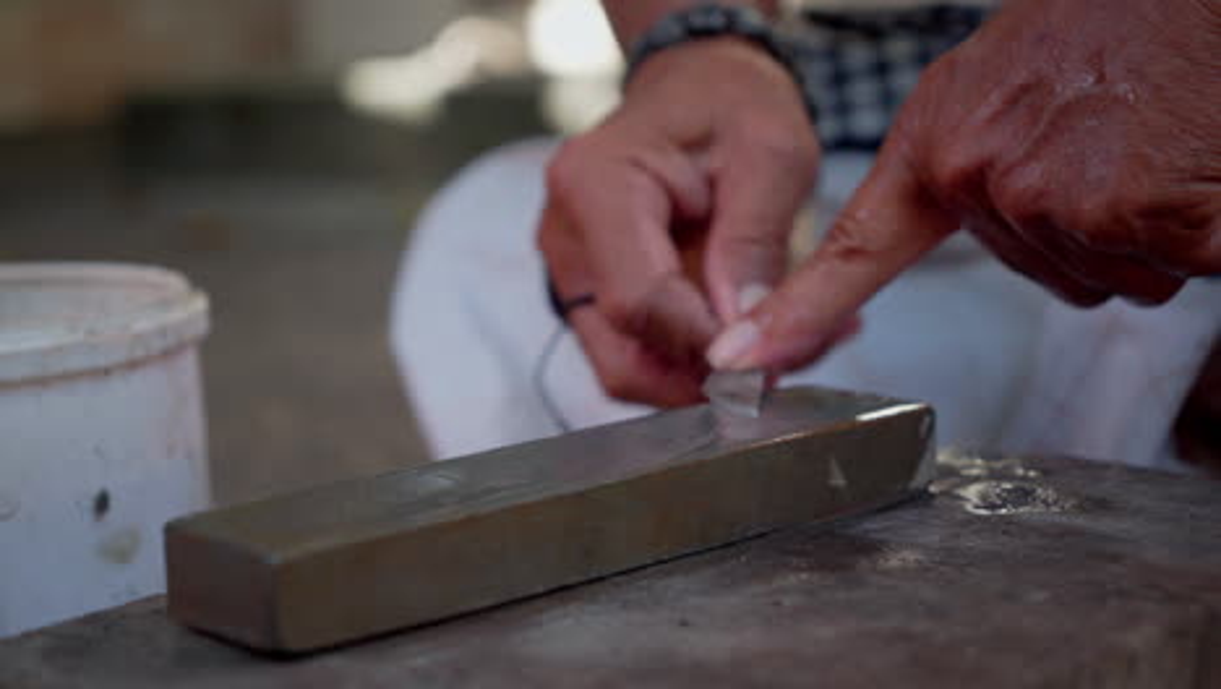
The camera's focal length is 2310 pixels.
Question: How far does the camera sit from point 992,572?
Answer: Roughly 23.1 inches.

Question: How far into the scene is the metal bar, counting from the camera?
Answer: Roughly 22.8 inches.

Question: Which is nearest the camera out of point 590,578 and point 760,168?
Answer: Point 590,578.

Question: Estimate the camera's range to point 601,551.
Answer: Roughly 23.2 inches.

Question: I'd like to know the distance between point 590,578 and the metal bar @ 536,515.
Answer: Roughly 1.0 inches.

Question: Distance, point 760,168 to point 601,551?
Answer: Roughly 8.3 inches.

